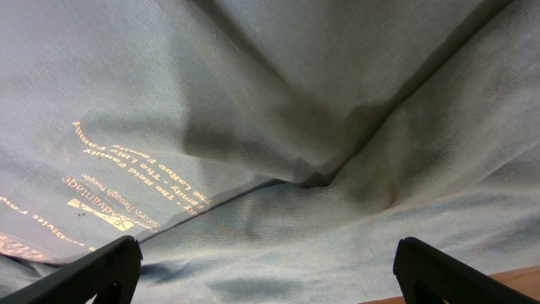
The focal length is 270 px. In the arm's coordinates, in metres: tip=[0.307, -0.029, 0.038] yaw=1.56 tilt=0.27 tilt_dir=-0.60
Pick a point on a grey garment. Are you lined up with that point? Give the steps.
Grey garment: at (336, 114)
Where the gripper would land: (280, 175)
Offset right in the image: about 0.021 m
Offset up in the image: about 0.030 m
Image right, in the arm's axes = (cos(yaw), sin(yaw)) = (cos(1.56), sin(1.56)) = (0.011, 1.000)
Image up, in the arm's axes = (-sin(yaw), cos(yaw)) = (-1.000, 0.011)
Move = offset right * image right + offset up * image up = 0.021 * (0.011, 1.000) + 0.030 * (-1.000, 0.011) = (-0.030, 0.021) m
Target = tip + move = (0.307, -0.029) + (-0.030, 0.021) = (0.277, -0.008) m
Distance to move = sqrt((-0.030)^2 + 0.021^2) = 0.037 m
Lined up (within 0.02 m)? 0.037 >= 0.02, so no
